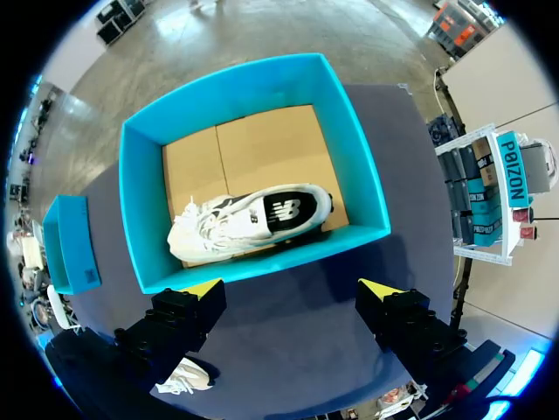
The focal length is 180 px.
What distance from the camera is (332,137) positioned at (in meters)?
0.306

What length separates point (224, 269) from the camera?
0.816 feet

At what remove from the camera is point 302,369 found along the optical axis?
343mm

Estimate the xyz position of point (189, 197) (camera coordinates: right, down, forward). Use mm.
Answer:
(-208, -37, 334)

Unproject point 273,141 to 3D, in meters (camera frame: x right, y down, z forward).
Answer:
(-0.036, -0.146, 0.342)

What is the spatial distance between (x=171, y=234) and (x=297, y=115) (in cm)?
33.4

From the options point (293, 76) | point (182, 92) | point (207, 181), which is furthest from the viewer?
point (207, 181)

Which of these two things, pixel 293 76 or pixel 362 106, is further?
pixel 362 106

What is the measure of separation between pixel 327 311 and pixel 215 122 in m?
0.461

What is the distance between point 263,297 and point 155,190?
0.310m

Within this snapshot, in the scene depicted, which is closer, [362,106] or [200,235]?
[200,235]

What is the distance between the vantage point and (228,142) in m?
0.337

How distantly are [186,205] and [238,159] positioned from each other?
0.141 m

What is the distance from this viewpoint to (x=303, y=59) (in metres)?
0.214

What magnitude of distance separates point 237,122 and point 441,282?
2.140 feet

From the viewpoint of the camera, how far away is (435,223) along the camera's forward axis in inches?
14.22

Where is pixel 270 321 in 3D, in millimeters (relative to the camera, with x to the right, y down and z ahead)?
(-46, 225, 342)

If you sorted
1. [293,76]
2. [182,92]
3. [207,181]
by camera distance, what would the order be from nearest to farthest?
[182,92], [293,76], [207,181]

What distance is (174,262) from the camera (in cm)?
30.8

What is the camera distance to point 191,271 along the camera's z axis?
287 millimetres

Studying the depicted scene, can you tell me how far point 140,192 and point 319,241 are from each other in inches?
12.63

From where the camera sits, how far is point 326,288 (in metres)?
0.348

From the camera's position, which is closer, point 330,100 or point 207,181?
point 330,100
